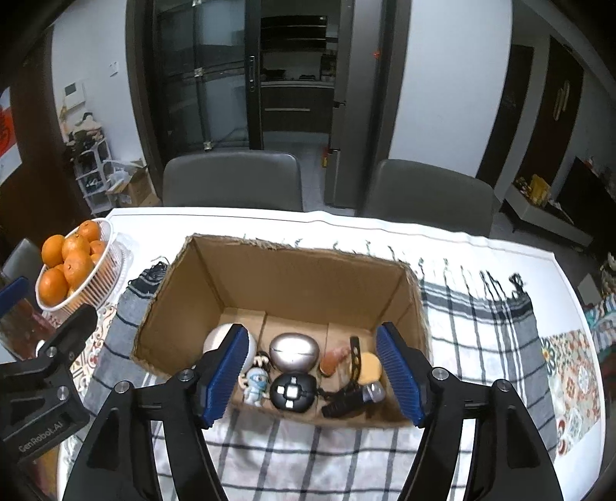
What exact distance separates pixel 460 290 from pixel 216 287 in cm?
41.5

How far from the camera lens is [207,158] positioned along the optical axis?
1.594 feet

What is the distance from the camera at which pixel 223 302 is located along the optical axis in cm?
32.5

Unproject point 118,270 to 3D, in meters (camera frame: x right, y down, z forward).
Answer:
(-0.398, 0.010, 0.371)

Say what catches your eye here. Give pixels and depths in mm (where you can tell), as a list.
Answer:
- open cardboard box (292, 278): 256 mm
- black round gadget (292, 390): 245 mm
- patterned mat (573, 378)
- small figurine (255, 385): 251 mm

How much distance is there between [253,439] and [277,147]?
9.504ft

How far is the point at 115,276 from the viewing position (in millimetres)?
358

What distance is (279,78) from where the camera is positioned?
2.41 m

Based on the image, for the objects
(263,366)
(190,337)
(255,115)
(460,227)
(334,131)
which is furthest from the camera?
(334,131)

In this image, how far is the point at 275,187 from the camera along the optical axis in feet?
1.64

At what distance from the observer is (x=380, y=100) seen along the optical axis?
99.0cm

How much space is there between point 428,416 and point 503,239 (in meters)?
2.41

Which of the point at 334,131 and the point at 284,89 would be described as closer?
the point at 334,131

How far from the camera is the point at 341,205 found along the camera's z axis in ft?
5.65

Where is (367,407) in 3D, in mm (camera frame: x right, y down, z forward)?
(69, 175, 249)

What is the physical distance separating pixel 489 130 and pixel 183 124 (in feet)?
6.05

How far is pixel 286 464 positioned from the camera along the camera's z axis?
0.668 ft
